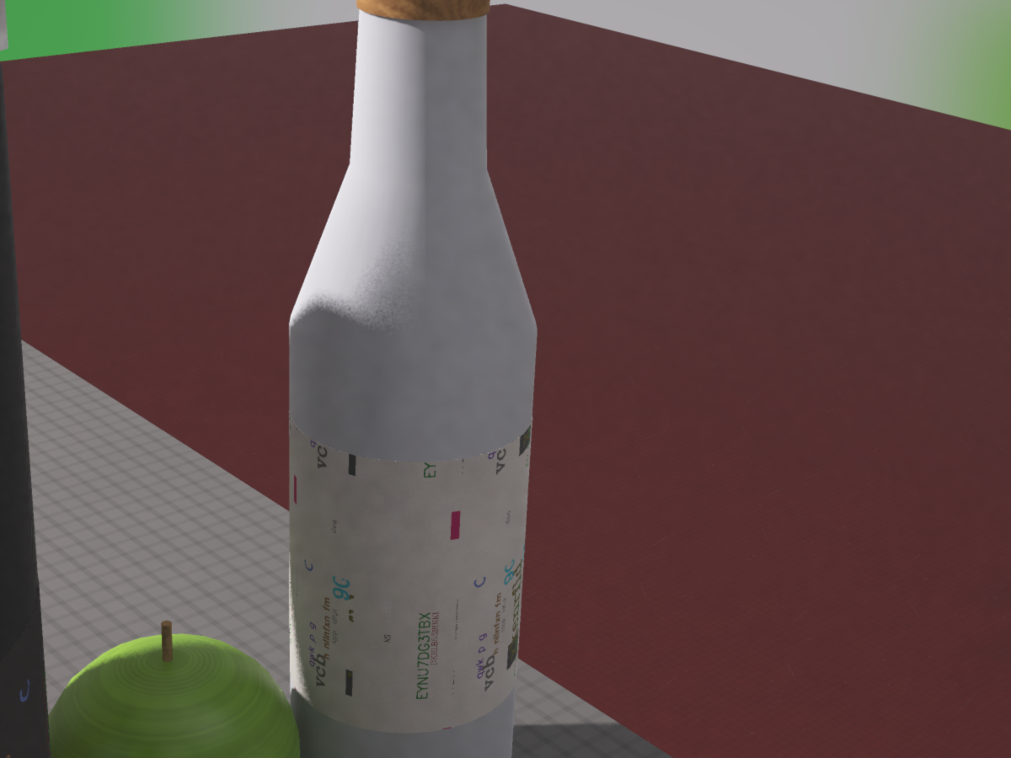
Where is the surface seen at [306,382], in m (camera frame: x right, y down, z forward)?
(-0.047, 0.001, 0.390)

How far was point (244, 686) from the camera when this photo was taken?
0.404 meters

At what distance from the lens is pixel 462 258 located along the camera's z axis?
0.377 m

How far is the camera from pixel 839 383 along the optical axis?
3.056 m

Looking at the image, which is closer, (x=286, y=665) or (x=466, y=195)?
(x=466, y=195)

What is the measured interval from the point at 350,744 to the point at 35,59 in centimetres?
508.4

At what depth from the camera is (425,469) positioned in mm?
385

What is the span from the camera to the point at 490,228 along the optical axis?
15.10 inches

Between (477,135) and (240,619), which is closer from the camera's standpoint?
(477,135)

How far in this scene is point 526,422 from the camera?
403mm

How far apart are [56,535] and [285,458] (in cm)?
208.4

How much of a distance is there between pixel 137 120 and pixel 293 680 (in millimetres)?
4298

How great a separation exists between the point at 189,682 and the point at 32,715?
0.156 metres

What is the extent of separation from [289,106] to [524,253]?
1.394 meters

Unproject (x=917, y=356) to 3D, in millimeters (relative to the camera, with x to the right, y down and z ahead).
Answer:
(794, -43, 3200)

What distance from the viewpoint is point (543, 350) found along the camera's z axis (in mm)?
3134

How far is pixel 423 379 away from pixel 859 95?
16.753ft

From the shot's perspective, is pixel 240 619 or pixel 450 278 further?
pixel 240 619

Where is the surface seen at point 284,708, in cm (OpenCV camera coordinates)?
(-5.5, 8.2, 41.3)

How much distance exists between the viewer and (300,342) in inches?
15.30

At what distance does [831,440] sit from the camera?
282.2 cm
